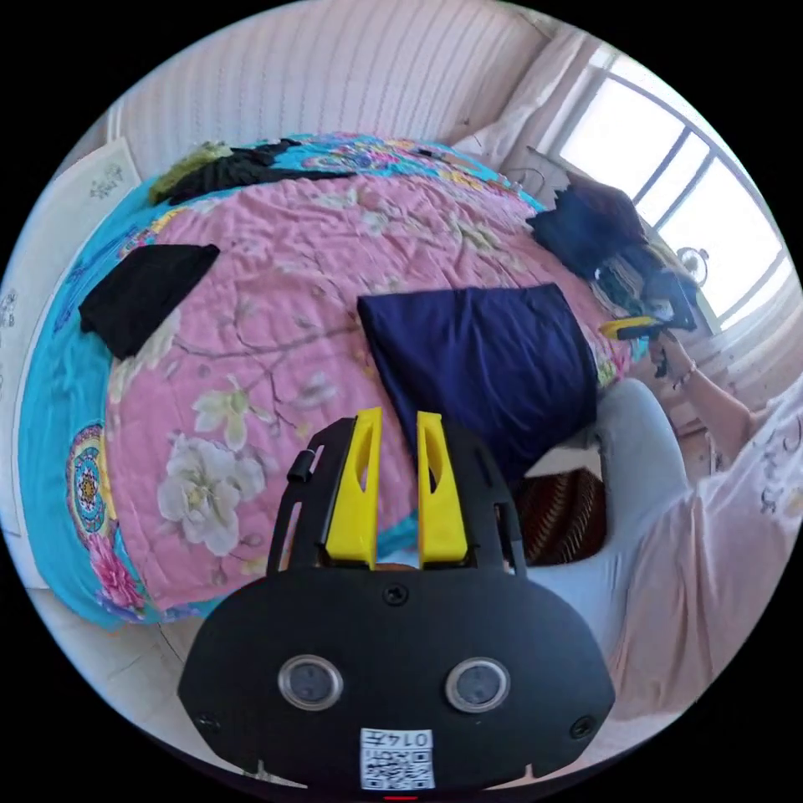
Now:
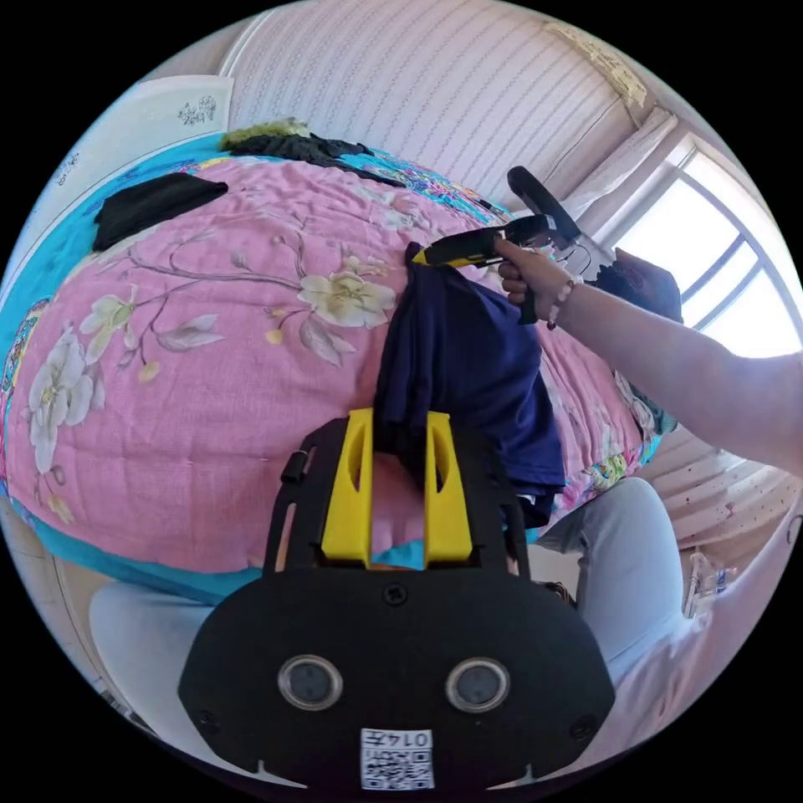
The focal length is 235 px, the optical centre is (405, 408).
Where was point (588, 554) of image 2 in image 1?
[603, 445]
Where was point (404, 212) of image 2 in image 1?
[375, 209]
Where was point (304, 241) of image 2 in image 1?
[336, 285]
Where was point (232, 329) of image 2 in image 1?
[340, 377]
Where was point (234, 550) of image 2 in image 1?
[408, 499]
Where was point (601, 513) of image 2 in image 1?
[603, 409]
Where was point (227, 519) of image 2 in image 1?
[400, 484]
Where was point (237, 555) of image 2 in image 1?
[409, 502]
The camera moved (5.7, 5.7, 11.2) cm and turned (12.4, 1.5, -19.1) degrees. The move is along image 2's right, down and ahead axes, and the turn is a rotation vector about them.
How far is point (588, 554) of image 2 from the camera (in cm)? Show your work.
In image 1: (603, 445)
Lens distortion: too large to triangulate
Depth ≈ 28.4 cm
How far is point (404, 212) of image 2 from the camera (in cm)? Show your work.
In image 1: (375, 209)
Lens distortion: too large to triangulate
Depth ≈ 38.6 cm
